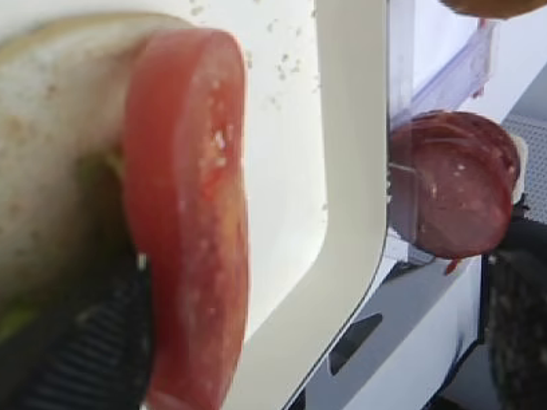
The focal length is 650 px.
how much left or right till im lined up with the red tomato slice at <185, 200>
The lateral offset of the red tomato slice at <185, 200> from the gripper fingertips is 2.7 centimeters left.
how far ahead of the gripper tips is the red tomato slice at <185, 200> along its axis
Projected onto the approach axis, the distance from the fingertips to the red tomato slice at <185, 200> comes to 1.2 centimeters.
